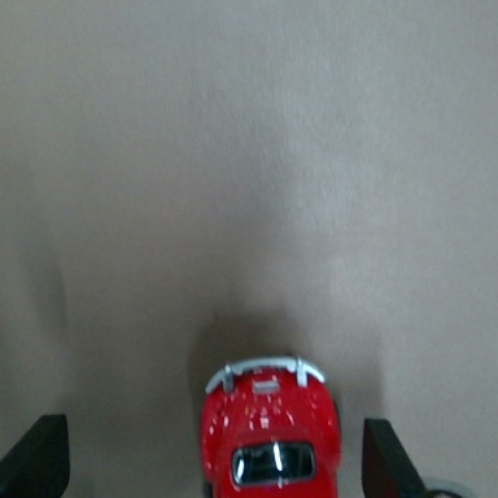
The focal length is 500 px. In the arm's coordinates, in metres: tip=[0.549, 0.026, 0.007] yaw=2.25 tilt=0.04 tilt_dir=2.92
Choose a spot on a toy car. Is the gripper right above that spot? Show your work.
Toy car: pixel (271, 462)
Spot straight below the gripper: (220, 431)
Error right in the picture ≈ 0.014 m
Error up in the picture ≈ 0.003 m
Picture right, in the arm's axes = (cos(yaw), sin(yaw)) = (cos(2.25), sin(2.25)) = (-0.628, 0.778)
Picture up, in the arm's axes = (-sin(yaw), cos(yaw)) = (-0.778, -0.628)
Move = error right × picture right + error up × picture up = 0.014 × (-0.628, 0.778) + 0.003 × (-0.778, -0.628) = (-0.011, 0.009) m
Target = tip + move = (0.549, 0.026) + (-0.011, 0.009) = (0.538, 0.035) m
Distance to move = √((-0.011)² + 0.009²) = 0.014 m
Lined up (within 0.02 m)? 0.014 < 0.02, so yes
